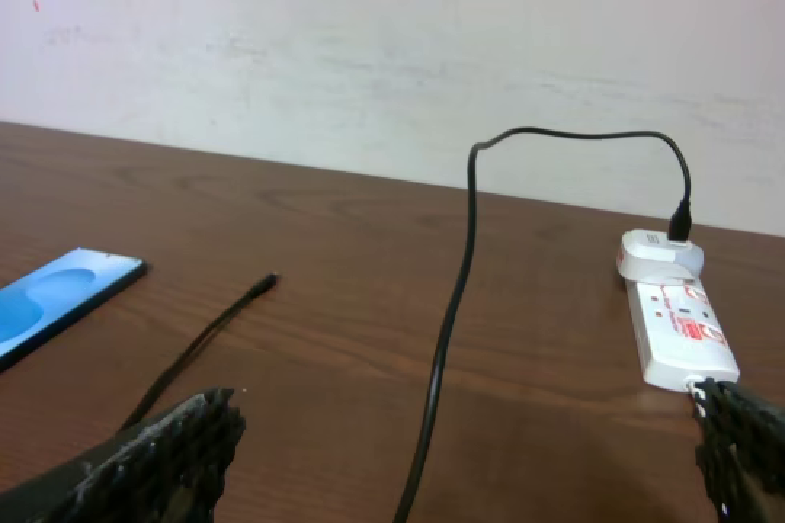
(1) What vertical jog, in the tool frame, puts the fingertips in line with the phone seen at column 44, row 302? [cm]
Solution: down 10.6
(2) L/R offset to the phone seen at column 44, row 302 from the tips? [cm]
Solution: left 31.5
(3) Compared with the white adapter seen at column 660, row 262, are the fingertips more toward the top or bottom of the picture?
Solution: bottom
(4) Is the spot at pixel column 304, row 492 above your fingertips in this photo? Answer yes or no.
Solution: no
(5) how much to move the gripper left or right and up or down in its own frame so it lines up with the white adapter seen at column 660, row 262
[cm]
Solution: right 17.1 / down 9.8
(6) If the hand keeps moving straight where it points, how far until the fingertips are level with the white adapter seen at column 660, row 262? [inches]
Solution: 11.6
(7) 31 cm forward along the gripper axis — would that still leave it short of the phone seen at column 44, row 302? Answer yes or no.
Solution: no
